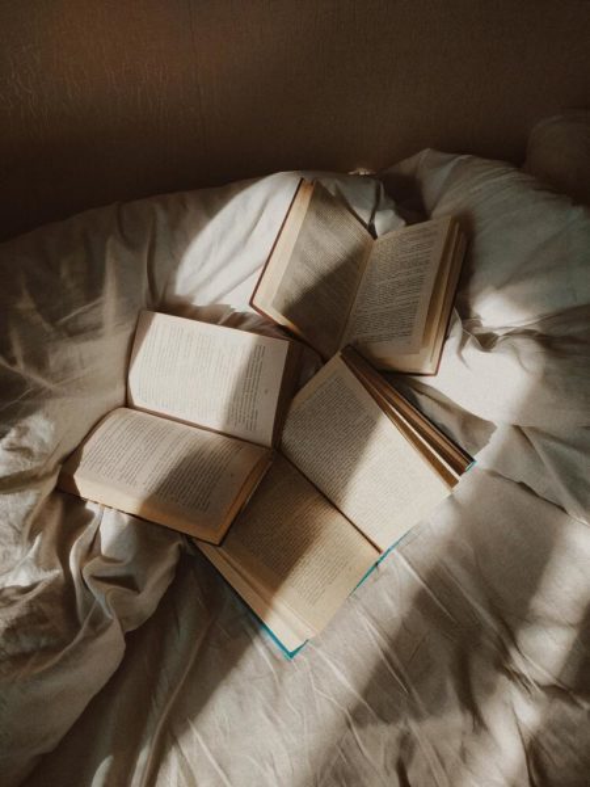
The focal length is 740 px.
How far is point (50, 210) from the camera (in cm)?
92.4
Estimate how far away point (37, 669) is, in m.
0.620
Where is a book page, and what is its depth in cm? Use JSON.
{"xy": [163, 471], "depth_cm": 73.4}
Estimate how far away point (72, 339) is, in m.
0.754
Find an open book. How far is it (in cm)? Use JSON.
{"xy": [333, 497], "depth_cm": 77.3}
